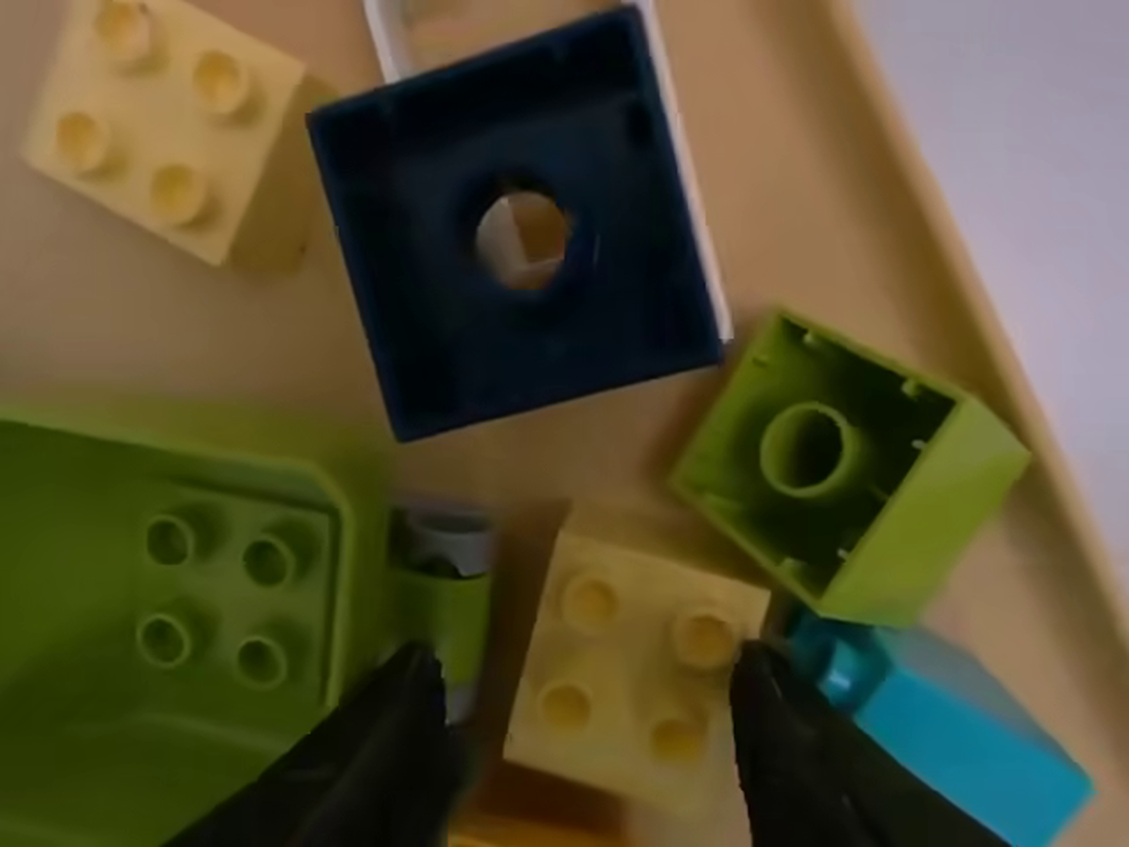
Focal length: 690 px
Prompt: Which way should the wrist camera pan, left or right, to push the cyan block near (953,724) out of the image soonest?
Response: left

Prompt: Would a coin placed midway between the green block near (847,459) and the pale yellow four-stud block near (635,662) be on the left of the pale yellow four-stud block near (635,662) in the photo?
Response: no

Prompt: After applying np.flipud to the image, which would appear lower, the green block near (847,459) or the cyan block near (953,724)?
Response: the green block

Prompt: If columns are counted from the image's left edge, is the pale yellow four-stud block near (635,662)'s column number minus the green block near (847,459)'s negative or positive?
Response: negative

